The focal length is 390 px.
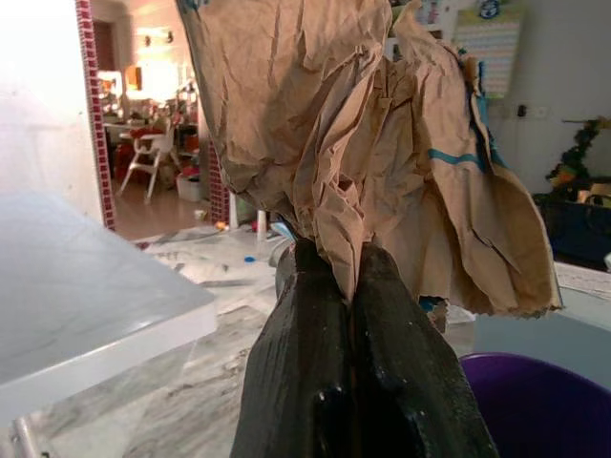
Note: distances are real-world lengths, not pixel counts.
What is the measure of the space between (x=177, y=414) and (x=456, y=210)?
1.312m

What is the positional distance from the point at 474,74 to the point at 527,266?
74mm

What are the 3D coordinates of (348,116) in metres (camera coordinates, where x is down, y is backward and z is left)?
(-0.030, -0.101, -0.011)

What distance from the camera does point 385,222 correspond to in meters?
0.125

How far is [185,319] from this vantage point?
43.8cm

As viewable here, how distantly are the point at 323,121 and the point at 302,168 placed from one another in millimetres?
13

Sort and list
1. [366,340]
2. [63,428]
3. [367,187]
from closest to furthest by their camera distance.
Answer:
[366,340] → [367,187] → [63,428]

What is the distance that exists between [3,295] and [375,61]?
54.4 centimetres

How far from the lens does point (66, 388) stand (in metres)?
0.363

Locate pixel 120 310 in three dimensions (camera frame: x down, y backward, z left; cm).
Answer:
(8.9, -43.5, 21.1)

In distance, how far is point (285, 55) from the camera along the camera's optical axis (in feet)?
0.378

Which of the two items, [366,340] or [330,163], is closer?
[366,340]

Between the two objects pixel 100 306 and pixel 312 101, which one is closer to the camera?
pixel 312 101

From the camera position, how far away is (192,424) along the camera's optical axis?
1.181 metres

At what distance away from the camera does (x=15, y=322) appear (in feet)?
1.355

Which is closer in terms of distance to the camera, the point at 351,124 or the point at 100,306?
the point at 351,124

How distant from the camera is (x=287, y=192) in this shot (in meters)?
0.115

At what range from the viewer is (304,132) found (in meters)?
0.114

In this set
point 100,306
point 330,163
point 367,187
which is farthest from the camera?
point 100,306

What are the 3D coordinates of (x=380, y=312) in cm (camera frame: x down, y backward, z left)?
(1.4, -6.5, -1.2)

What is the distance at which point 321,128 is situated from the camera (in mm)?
98
